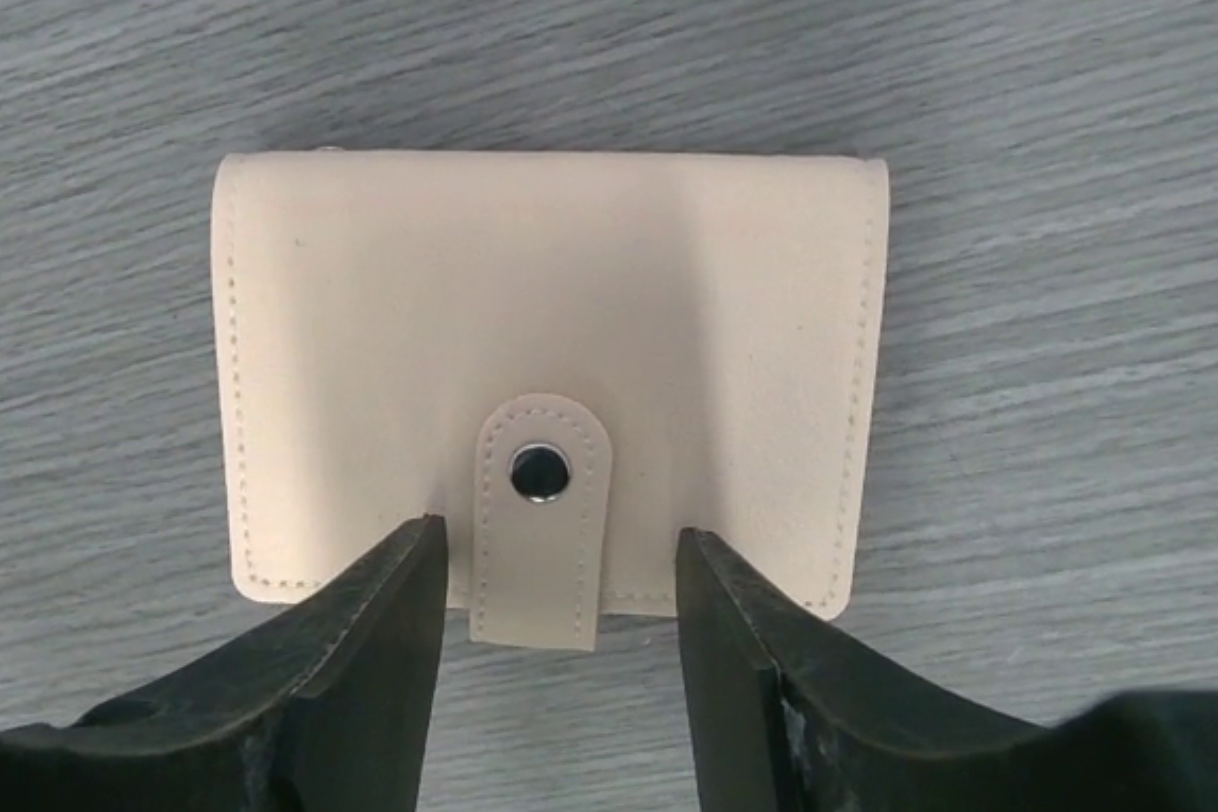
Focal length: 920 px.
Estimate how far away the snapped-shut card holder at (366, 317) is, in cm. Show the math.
Actual size ≈ 10.3 cm
Edges: (220, 379), (872, 387)
Apparent size = sqrt((872 - 220)^2 + (387 - 379)^2) = 652 px
Depth = focal length * actual size / apparent size = 920 * 10.3 / 652 = 14.5 cm
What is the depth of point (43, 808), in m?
0.044
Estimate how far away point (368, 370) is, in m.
0.146
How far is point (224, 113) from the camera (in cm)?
16.3
